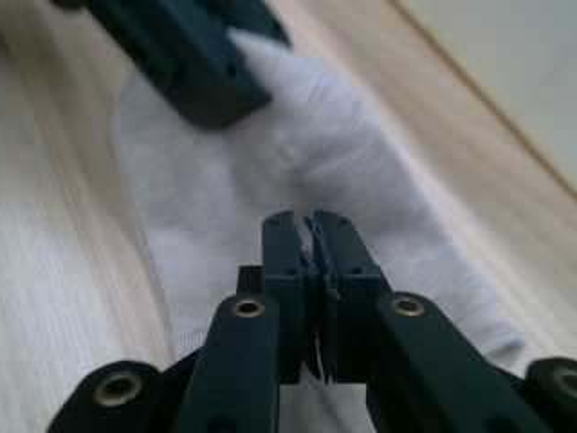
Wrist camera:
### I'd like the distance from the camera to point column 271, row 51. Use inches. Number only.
3.4

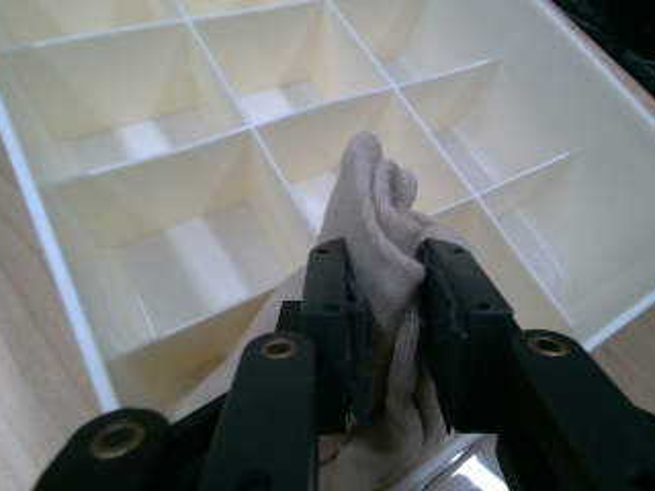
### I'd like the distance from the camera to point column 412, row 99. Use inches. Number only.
7.7

